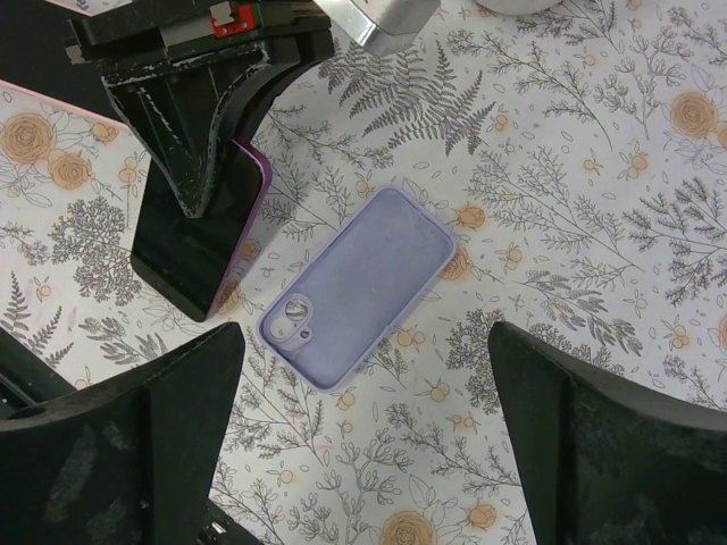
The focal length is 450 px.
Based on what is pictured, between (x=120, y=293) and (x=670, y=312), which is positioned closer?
(x=120, y=293)

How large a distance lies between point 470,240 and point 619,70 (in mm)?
194

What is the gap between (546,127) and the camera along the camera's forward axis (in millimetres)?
355

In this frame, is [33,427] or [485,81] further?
[485,81]

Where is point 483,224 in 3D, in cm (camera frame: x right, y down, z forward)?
(8.9, -4.1, 34.3)

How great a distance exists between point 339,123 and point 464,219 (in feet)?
0.401

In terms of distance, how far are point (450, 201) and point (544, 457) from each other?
26.1cm

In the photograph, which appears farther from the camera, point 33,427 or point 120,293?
point 120,293

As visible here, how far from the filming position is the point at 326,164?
0.341 meters

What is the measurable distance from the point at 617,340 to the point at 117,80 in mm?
364

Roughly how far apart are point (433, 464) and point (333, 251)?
172 mm

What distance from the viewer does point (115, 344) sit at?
0.318 metres

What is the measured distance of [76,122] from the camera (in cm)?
33.4

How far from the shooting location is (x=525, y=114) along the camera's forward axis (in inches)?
13.97

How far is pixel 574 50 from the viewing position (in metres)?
0.363

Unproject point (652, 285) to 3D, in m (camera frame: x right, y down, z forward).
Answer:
(0.223, 0.006, 0.346)

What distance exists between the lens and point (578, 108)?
0.358 metres

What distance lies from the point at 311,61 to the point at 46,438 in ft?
0.615

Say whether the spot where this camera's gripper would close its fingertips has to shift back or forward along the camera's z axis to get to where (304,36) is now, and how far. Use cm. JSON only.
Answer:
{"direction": "forward", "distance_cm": 4.8}

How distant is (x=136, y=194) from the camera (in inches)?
12.99

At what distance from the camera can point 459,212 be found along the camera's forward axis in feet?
1.125

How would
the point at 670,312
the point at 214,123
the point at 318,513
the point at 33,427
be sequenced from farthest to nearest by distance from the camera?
the point at 670,312, the point at 318,513, the point at 214,123, the point at 33,427

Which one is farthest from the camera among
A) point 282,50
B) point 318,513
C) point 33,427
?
point 318,513

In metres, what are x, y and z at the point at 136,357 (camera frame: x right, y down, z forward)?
(-0.166, 0.057, 0.318)

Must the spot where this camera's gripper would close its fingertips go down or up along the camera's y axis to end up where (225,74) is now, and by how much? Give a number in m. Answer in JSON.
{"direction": "up", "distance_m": 0.104}

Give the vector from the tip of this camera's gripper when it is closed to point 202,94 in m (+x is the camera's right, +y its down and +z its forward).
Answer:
(-0.073, -0.102, 0.050)

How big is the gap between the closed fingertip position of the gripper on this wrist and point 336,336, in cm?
17.8
